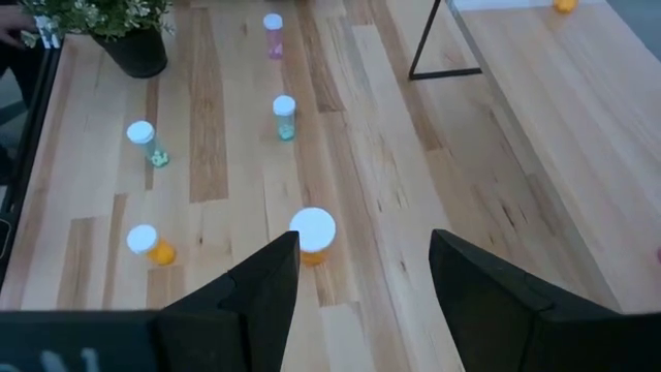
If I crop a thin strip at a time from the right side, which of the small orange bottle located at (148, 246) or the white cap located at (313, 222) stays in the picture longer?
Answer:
the small orange bottle
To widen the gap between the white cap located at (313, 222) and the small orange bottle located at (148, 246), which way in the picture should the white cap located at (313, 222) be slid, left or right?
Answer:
right
